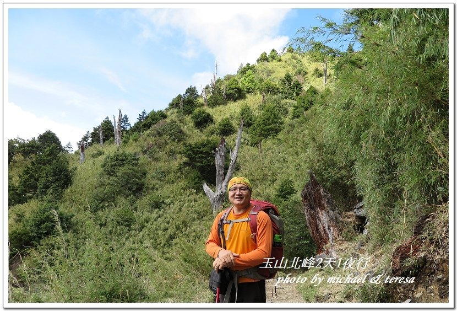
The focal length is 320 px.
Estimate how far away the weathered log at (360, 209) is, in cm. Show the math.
Endpoints: (361, 201), (364, 217)
True size ≈ 36.0 cm
Size in pixels = √((364 - 361)² + (217 - 201)²) = 16 px
Distance = focal length × true size / size in pixels = 320 × 36.0 / 16 = 720.0 cm
